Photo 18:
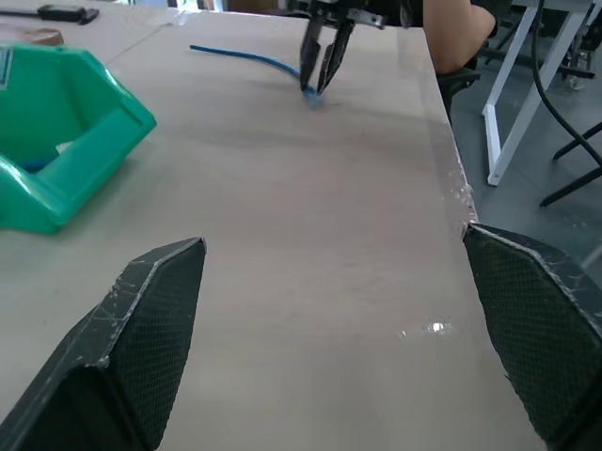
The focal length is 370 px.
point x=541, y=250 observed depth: 2.9 inches
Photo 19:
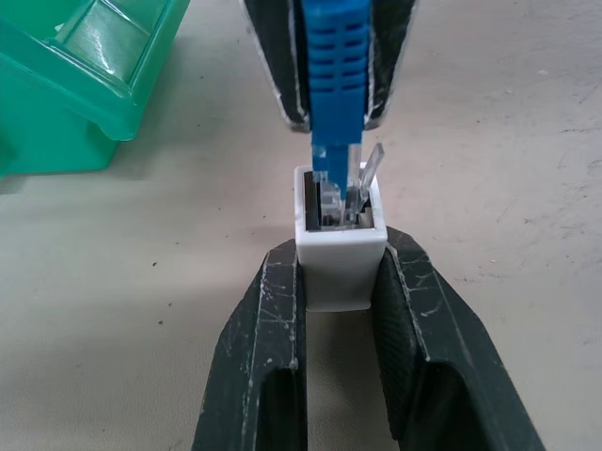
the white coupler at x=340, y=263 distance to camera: 3.1 inches
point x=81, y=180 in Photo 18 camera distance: 8.8 inches
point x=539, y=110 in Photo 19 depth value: 5.1 inches
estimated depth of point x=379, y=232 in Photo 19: 3.0 inches
